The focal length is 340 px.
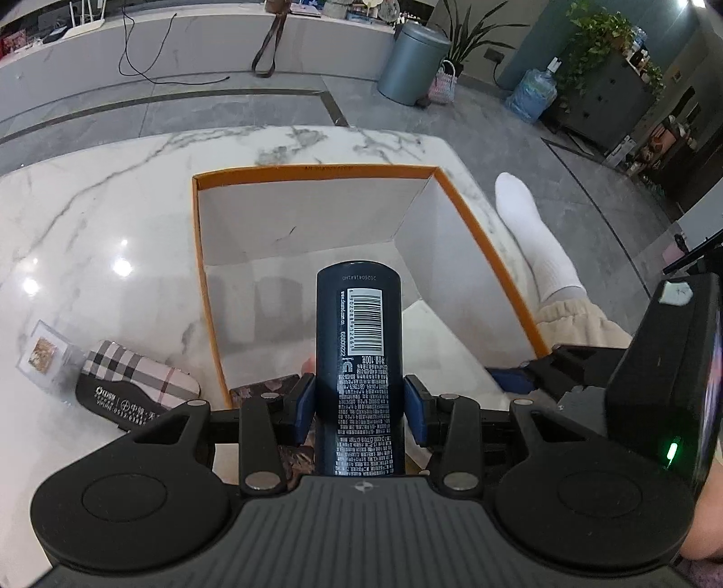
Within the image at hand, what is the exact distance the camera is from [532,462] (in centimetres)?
6.1

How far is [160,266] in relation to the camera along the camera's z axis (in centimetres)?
28.2

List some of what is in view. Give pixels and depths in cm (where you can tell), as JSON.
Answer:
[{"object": "small clear box", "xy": [43, 358]}, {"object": "orange-rimmed white box", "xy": [316, 171], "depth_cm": 24.4}, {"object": "dark blue can", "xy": [359, 362], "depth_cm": 13.5}, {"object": "marble table", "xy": [91, 217], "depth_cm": 27.5}, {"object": "plaid case", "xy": [139, 381], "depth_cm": 21.0}, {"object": "white sock", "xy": [538, 240], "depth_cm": 44.3}]

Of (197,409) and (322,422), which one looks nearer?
(197,409)

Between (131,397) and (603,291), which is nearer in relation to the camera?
(131,397)

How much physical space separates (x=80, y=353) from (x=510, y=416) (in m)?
0.285

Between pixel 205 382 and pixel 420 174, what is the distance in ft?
0.853

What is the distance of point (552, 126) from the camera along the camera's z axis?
2.162 m

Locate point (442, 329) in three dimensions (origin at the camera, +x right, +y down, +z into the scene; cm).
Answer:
(5.6, 2.0, 23.3)

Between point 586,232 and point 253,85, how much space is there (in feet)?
5.808

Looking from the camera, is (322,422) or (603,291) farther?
(603,291)

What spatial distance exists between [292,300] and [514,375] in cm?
20.1

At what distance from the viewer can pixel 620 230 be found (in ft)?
5.711

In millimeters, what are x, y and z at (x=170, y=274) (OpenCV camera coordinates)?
(-181, -25, 281)

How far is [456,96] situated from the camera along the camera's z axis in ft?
5.798

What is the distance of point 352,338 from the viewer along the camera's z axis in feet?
0.453

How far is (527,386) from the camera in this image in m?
0.199

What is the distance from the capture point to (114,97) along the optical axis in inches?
36.31
